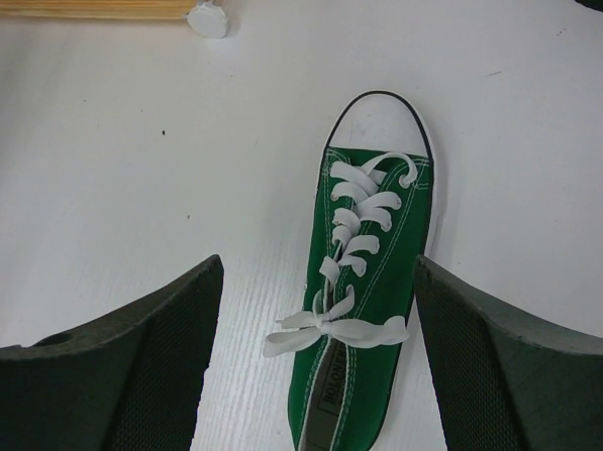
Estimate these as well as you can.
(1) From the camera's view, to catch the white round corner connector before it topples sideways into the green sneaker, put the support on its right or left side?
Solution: right
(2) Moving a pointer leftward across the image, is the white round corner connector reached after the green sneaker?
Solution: yes
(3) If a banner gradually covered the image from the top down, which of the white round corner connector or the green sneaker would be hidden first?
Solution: the white round corner connector
